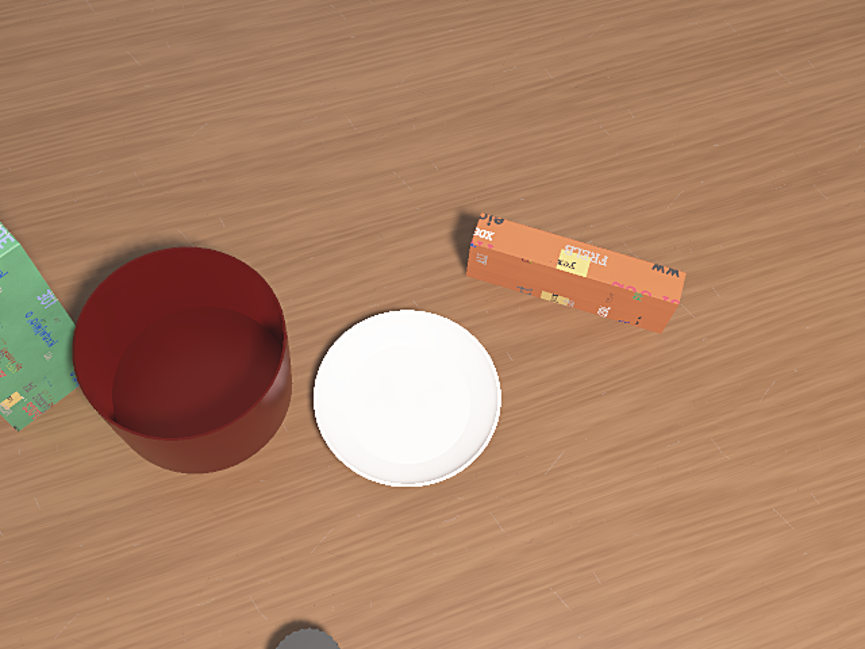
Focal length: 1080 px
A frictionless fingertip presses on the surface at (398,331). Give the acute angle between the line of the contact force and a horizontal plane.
55°
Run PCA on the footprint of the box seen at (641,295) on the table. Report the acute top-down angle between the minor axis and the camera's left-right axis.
78°
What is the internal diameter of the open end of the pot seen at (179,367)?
14 centimeters
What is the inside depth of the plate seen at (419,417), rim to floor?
2 centimeters
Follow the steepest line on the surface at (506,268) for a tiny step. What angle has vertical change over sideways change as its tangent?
90°
